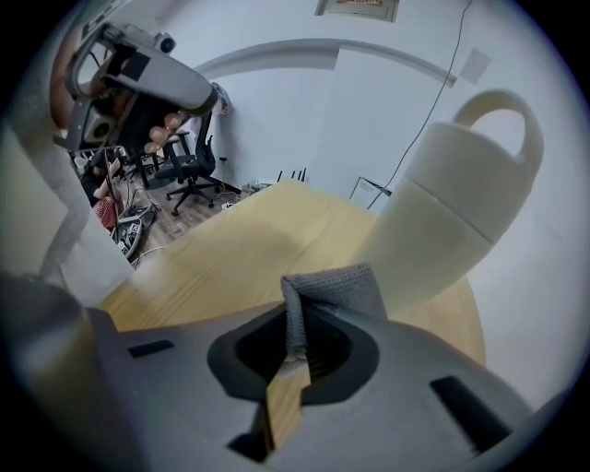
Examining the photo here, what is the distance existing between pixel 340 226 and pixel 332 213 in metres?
0.043

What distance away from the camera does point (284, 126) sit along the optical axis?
942mm

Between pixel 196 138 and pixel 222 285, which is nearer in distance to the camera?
pixel 222 285

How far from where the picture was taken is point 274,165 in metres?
1.178

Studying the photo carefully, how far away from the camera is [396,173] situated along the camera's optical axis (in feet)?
2.295

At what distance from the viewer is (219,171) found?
1556 millimetres

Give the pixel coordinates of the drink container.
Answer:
(461,202)

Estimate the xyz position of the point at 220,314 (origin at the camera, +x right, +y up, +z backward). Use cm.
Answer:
(-7.7, -8.5, -12.0)

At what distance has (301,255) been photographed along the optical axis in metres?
0.199

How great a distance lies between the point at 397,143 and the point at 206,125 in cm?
148.5

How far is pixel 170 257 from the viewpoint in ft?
0.489

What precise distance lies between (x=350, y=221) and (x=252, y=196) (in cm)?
22.3

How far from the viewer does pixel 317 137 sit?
2.668 ft

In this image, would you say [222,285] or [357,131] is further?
[357,131]

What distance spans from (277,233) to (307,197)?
0.154 meters

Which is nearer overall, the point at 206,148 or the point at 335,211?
the point at 335,211

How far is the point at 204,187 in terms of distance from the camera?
1.453 meters

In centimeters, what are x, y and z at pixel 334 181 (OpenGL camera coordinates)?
(26.9, 35.6, -92.9)
